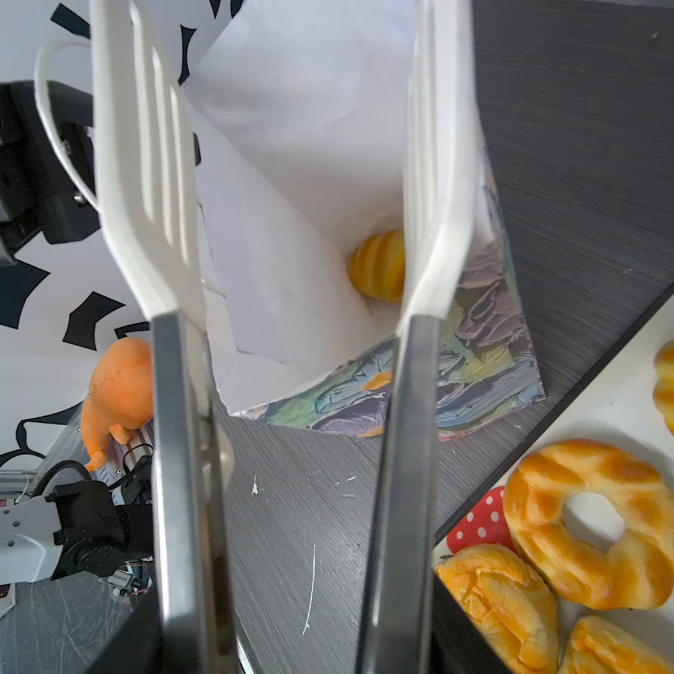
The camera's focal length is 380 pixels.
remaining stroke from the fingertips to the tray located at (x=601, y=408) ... 175 millimetres.
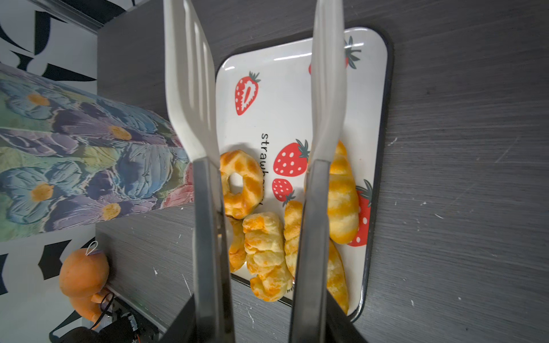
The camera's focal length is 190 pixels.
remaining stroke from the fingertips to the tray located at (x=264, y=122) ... 245 millimetres.
